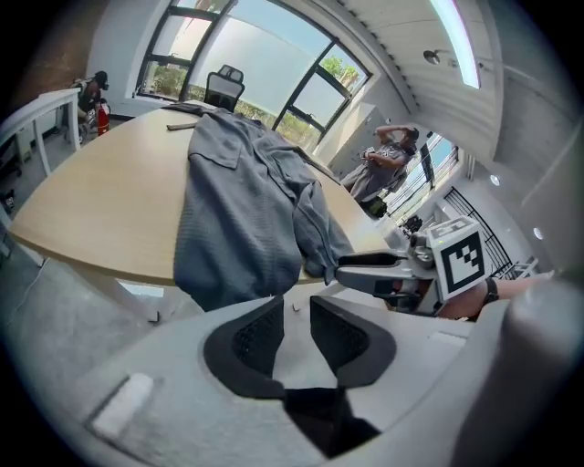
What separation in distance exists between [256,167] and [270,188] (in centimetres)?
13.4

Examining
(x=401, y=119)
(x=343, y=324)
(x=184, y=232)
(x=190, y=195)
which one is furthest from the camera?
(x=401, y=119)

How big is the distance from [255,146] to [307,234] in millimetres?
352

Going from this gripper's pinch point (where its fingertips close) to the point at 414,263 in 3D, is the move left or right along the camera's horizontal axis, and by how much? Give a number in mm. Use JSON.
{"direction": "right", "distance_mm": 147}

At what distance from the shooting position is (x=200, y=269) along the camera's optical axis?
0.119 m

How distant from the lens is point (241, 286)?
13.7 centimetres

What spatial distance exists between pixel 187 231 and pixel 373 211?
3.837m

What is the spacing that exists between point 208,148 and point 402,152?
5.565 ft

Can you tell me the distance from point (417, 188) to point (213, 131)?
262.42 inches

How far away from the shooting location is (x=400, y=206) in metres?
4.957

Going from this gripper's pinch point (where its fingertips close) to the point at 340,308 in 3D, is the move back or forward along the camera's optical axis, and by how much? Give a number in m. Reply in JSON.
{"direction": "back", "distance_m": 0.033}

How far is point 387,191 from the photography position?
3.523 metres

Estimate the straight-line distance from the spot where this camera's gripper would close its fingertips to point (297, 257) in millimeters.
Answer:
76

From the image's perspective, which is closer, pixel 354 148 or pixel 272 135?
pixel 272 135

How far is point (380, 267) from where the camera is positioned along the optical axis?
160 mm

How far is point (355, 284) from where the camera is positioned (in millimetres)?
165

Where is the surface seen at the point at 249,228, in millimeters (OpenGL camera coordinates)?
(-54, 1, -163)

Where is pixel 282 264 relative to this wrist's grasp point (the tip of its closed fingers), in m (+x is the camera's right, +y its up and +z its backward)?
(-0.022, 0.011, -0.057)

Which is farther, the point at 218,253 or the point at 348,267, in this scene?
the point at 348,267

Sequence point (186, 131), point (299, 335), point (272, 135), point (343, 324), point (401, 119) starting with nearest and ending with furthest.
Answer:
point (343, 324)
point (186, 131)
point (272, 135)
point (299, 335)
point (401, 119)

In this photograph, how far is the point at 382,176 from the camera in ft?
4.496

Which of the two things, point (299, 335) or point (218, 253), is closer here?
point (218, 253)

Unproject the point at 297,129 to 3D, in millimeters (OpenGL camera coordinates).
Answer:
(78, 1881, -2231)

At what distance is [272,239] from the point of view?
0.173m

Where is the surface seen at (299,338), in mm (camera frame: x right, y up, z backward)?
(45, -822, -870)

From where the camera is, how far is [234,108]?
4.440 ft

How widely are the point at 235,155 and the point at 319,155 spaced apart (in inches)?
97.36
